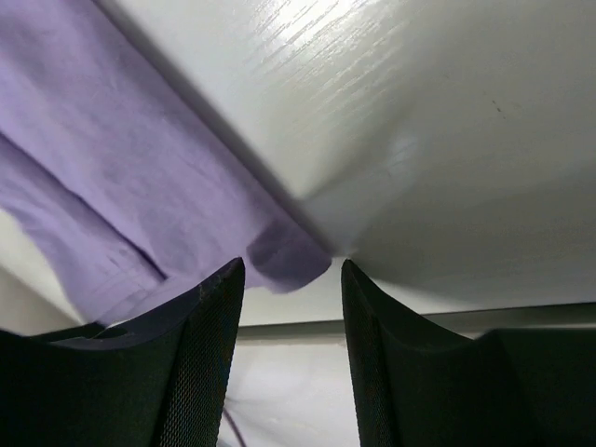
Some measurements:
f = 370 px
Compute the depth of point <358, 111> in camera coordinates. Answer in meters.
Around 0.098m.
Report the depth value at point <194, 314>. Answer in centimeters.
Around 9.1cm.
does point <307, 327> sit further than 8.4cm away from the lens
Yes.
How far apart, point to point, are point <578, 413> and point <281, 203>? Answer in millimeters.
Around 117mm.
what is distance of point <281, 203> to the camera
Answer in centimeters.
Around 14.0cm.
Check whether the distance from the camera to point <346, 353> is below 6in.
No.
